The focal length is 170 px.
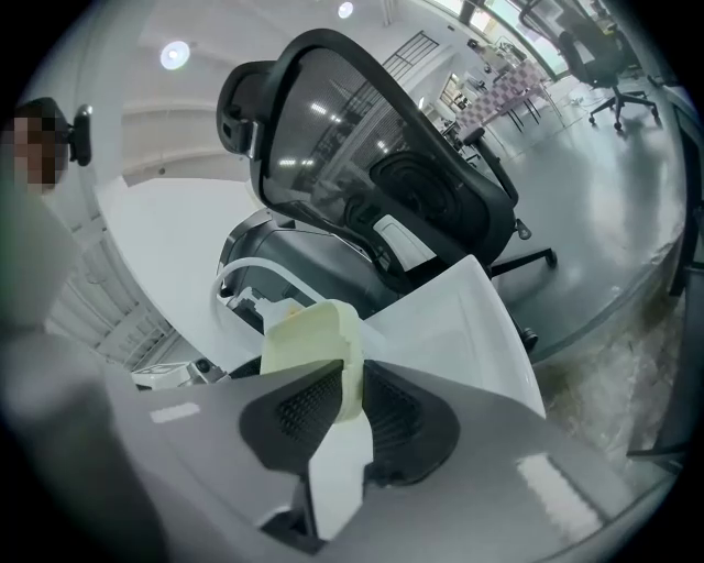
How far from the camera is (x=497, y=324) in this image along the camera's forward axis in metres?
0.17

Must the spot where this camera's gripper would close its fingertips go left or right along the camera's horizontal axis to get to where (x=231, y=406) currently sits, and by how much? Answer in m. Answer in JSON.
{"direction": "left", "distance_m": 0.037}

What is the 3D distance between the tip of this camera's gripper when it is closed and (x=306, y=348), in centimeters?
5.0

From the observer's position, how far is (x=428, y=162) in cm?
30.0

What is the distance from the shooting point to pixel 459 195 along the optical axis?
0.33m

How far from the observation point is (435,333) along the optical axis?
24.5cm

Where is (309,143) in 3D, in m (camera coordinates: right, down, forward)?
(-0.102, -0.304, 0.307)

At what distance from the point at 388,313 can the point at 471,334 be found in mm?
193

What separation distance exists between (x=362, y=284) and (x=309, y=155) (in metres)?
0.49

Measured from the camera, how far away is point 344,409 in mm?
99

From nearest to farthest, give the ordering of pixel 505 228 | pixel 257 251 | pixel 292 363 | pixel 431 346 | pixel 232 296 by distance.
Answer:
pixel 292 363 < pixel 431 346 < pixel 505 228 < pixel 257 251 < pixel 232 296

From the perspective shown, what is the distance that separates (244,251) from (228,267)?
1.302ft

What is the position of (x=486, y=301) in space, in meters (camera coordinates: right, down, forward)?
(0.182, 0.033, 0.194)

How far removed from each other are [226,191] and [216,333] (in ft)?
8.63

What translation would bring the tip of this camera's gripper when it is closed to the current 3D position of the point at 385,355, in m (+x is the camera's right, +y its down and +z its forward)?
(0.068, 0.101, 0.204)

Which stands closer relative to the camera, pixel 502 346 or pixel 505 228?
pixel 502 346

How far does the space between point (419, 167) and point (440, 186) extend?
2.55 inches

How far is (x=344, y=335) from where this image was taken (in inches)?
4.38

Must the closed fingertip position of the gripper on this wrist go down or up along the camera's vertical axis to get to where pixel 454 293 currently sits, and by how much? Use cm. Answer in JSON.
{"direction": "up", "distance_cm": 2.8}

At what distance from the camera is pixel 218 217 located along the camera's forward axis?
172.8cm

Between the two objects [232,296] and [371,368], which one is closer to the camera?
[371,368]

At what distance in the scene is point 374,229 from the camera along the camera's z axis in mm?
400

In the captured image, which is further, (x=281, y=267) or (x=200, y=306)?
(x=200, y=306)

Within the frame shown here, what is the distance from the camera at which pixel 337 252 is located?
2.428 ft

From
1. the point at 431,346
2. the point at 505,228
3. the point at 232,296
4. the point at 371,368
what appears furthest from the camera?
the point at 232,296

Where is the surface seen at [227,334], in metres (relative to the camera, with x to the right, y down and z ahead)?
(-0.597, 0.264, 0.641)

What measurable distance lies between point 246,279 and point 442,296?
0.74 metres
